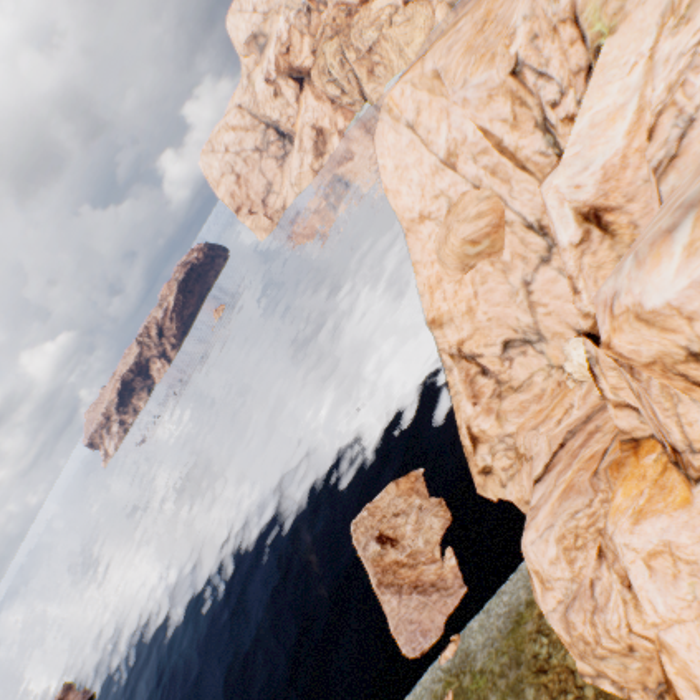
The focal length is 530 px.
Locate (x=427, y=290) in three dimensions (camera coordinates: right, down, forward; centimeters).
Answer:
(513, -378, 3570)

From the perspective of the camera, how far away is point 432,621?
33.2m

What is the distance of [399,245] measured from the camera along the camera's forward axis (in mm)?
72306

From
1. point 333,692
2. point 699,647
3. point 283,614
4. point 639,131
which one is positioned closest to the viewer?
point 639,131

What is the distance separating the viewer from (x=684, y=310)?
7.74m

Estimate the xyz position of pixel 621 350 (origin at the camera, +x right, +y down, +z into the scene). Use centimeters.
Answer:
(488, 4, 969)

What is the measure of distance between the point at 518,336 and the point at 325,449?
31655mm

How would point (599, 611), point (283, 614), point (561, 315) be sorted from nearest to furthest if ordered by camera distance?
point (599, 611)
point (561, 315)
point (283, 614)

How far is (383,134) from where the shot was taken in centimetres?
3233

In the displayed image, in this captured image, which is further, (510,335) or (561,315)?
(510,335)

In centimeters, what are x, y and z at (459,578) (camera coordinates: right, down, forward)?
(717, 1507, 3368)

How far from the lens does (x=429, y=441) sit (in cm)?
4429

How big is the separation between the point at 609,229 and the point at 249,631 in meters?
52.3

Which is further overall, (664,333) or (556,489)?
(556,489)

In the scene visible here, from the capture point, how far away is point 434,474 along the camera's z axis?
41.5 metres

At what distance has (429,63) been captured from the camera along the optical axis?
26646mm

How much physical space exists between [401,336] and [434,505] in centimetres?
2328

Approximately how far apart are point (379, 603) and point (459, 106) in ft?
108

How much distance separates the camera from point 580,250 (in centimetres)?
1454

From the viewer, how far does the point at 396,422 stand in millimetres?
49925

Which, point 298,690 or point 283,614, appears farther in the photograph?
point 283,614

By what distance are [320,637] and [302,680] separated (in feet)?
11.7

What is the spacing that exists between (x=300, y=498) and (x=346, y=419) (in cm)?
1026
